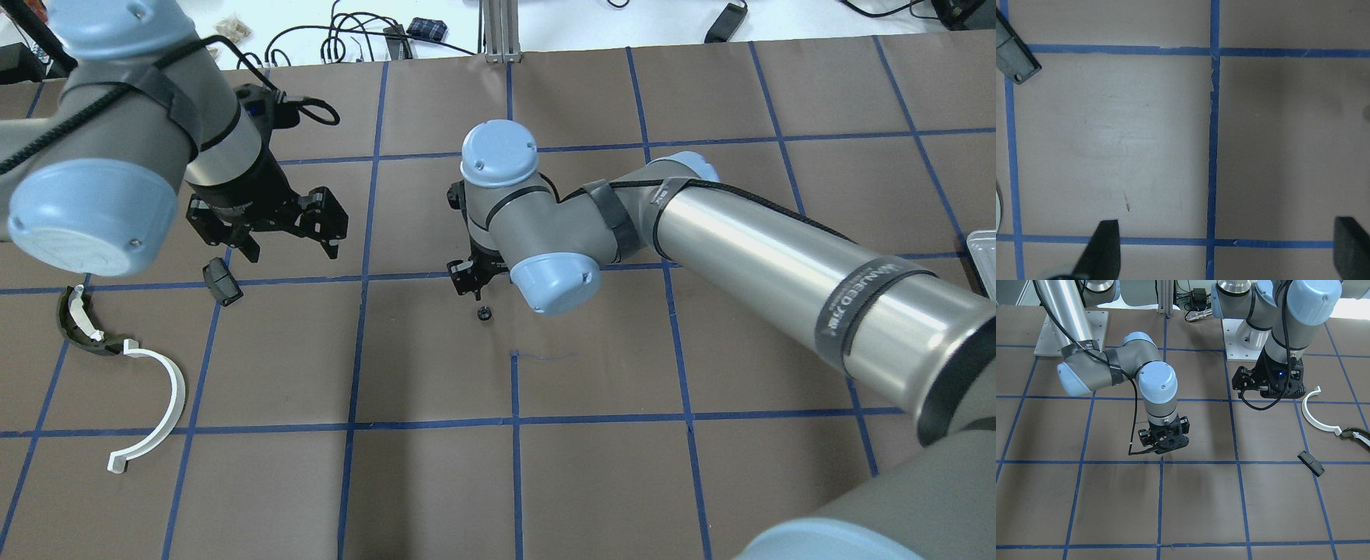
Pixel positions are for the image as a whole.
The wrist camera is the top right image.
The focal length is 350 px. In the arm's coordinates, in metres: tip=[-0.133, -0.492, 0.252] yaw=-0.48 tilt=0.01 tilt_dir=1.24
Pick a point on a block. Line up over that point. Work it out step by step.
Block: at (1003, 46)
Going straight down, the gripper lands at: (1209, 125)
Error right in the picture ≈ -0.228 m
Error up in the picture ≈ 0.096 m
Picture right, in the arm's axes = (cos(yaw), sin(yaw)) = (cos(-0.48), sin(-0.48)) = (0.887, -0.462)
Picture up, in the arm's axes = (-sin(yaw), cos(yaw)) = (0.462, 0.887)
Move = error right · picture right + error up · picture up = -0.228 · (0.887, -0.462) + 0.096 · (0.462, 0.887) = (-0.158, 0.190) m
New position = tip + move = (-0.133, -0.492) + (-0.158, 0.190) = (-0.291, -0.302) m
Length of the move = √((-0.158)² + 0.190²) = 0.247 m
Lined up to begin with (within 0.02 m)? 0.247 ≥ 0.02, so no
